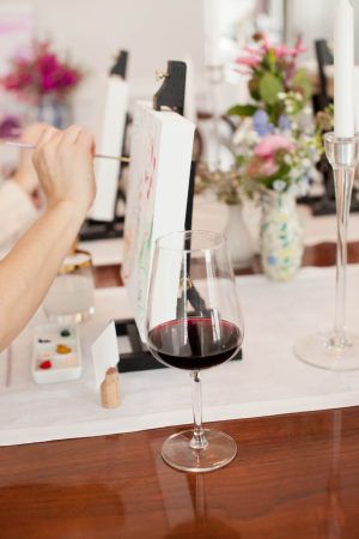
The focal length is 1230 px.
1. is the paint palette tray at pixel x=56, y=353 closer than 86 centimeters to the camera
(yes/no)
No.
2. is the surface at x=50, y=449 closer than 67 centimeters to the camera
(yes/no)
No.
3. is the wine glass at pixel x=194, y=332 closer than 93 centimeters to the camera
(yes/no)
No.
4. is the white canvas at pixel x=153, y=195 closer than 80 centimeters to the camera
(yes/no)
No.
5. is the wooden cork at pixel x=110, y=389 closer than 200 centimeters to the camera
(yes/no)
Yes.
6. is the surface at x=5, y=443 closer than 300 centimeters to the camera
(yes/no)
Yes.
